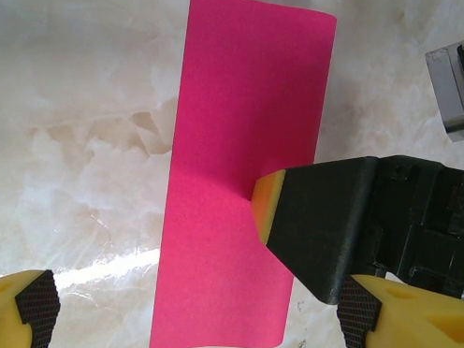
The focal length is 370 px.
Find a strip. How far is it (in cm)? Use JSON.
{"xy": [234, 181], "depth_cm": 20.7}
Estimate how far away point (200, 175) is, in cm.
19.2
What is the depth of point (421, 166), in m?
0.134
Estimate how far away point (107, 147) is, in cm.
15.9
